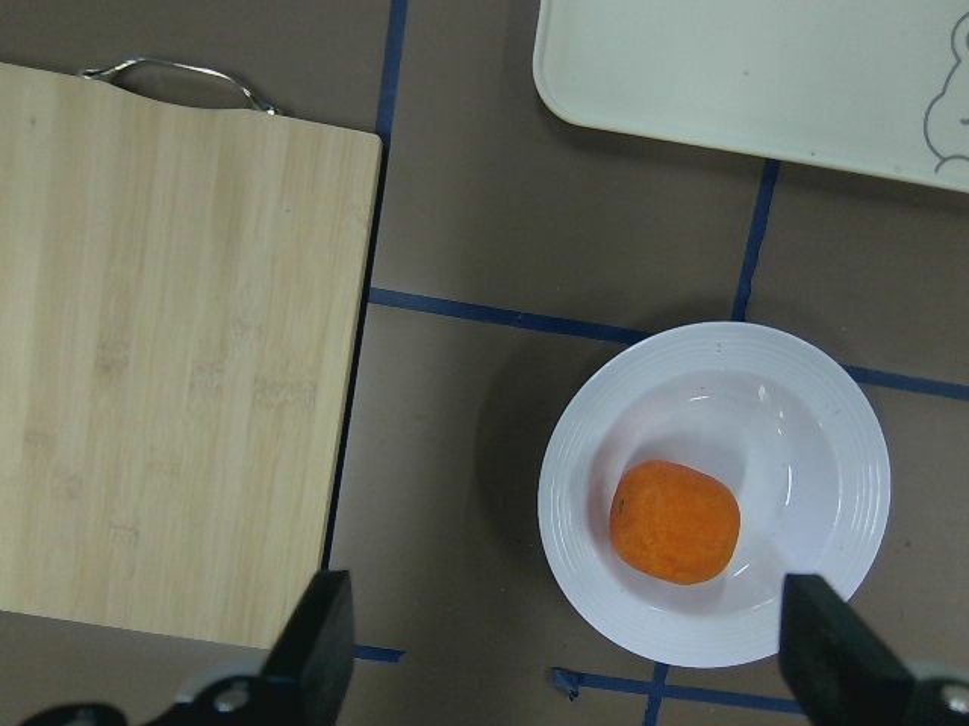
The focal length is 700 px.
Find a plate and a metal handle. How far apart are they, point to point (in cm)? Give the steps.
Plate: at (738, 401), depth ~ 44.9 cm
Metal handle: at (99, 74), depth ~ 40.8 cm
Difference across the image ~ 43.2 cm
Depth difference = 44.9 - 40.8 = 4.1 cm
Straight-line distance = sqrt(difference across the image**2 + depth difference**2) = sqrt(43.2**2 + 4.1**2) = 43.4 cm
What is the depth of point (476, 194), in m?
0.43
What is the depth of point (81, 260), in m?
0.42
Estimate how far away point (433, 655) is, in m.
0.47
